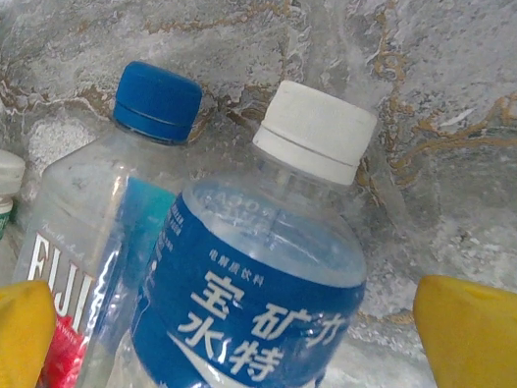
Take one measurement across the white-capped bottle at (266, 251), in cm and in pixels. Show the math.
Real span ≈ 5.6 cm
Edge pixels: (166, 220), (364, 282)
Span in the image = sqrt((364 - 166)^2 + (282 - 220)^2) = 207 px
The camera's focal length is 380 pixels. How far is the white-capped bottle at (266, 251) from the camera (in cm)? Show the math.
Distance = focal length * real span / span in the image = 380 * 5.6 / 207 = 10.3 cm
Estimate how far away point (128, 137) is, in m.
0.14
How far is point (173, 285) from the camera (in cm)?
10.0
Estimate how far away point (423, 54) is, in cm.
12.7
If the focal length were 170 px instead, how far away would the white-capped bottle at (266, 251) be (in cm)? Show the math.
Distance = focal length * real span / span in the image = 170 * 5.6 / 207 = 4.6 cm
